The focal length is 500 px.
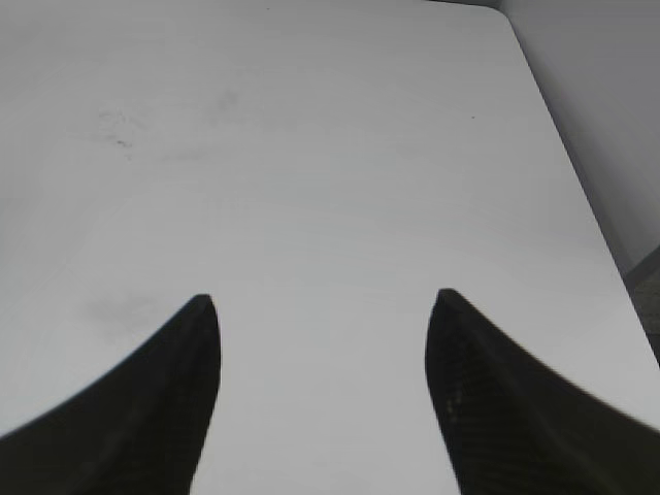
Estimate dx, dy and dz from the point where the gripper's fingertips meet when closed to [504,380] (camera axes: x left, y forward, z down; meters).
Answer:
(-0.029, -0.039, -0.001)

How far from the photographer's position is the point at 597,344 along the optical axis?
0.36 meters

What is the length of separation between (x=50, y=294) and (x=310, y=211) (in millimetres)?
192

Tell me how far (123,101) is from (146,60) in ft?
0.21

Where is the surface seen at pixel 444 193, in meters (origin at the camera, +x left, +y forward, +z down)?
(-0.097, 0.436, -0.031)

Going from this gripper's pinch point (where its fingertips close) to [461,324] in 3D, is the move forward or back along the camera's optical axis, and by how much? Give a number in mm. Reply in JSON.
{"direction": "back", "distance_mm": 20}

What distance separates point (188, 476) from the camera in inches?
3.85

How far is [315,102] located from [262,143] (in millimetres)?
78

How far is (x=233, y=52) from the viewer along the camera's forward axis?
0.52m

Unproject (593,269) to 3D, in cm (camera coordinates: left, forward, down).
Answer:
(-20.7, 40.4, 3.2)

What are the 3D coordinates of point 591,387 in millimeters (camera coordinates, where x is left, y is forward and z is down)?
(-175, 344, 107)

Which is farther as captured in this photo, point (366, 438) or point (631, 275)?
point (631, 275)

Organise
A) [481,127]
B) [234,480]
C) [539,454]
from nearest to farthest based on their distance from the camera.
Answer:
[539,454] → [234,480] → [481,127]

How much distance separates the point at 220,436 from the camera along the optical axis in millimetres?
298

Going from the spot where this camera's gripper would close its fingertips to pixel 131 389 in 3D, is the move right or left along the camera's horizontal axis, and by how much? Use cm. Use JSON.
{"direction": "left", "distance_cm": 3.0}

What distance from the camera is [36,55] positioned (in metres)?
0.49

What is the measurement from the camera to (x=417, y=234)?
0.41 m

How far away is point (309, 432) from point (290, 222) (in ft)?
0.52

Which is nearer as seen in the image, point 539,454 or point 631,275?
point 539,454

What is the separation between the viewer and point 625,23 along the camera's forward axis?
18.26 inches

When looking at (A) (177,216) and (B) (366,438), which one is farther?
(A) (177,216)

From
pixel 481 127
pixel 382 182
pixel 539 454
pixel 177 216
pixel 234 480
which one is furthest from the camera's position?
pixel 481 127

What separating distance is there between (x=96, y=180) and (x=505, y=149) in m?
0.36

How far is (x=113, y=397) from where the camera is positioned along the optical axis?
0.252ft

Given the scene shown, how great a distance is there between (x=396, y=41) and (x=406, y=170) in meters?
0.20

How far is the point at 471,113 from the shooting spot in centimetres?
50.6

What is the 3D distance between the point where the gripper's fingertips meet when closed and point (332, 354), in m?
0.22
